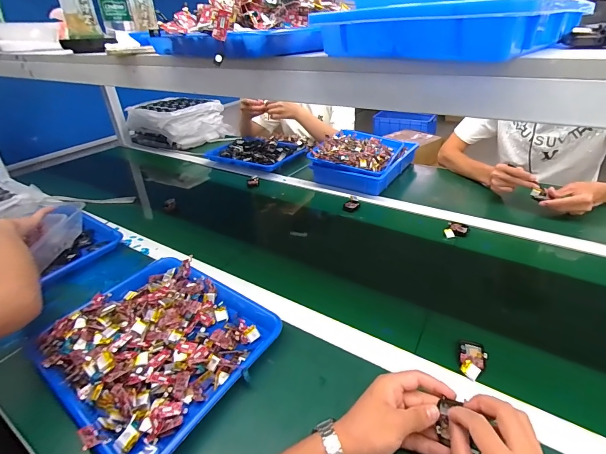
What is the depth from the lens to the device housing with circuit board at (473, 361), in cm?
47.2
